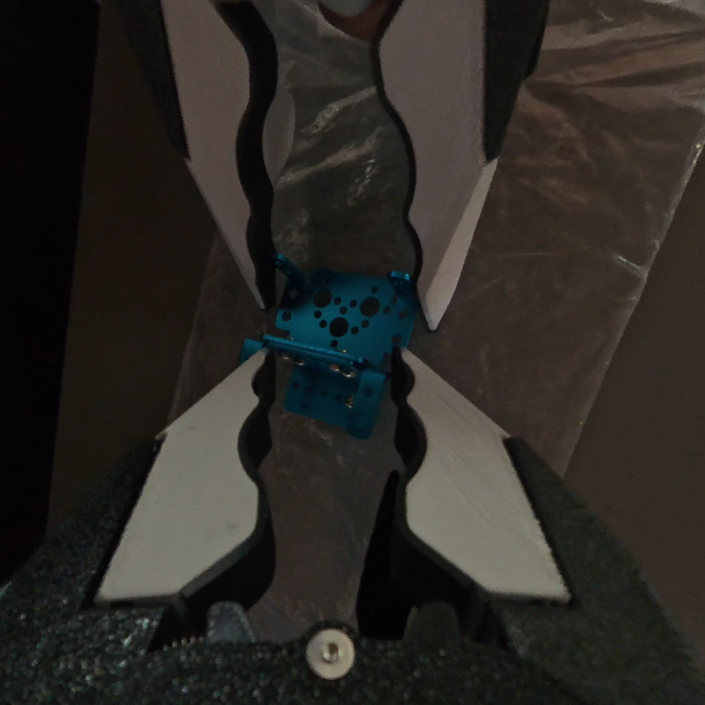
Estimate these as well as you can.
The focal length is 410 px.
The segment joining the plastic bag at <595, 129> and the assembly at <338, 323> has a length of 11.9 cm.
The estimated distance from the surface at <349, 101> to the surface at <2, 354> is 20.5 cm.
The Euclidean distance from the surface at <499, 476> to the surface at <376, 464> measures 9.9 cm.
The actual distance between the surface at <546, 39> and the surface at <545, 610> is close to 19.5 cm.
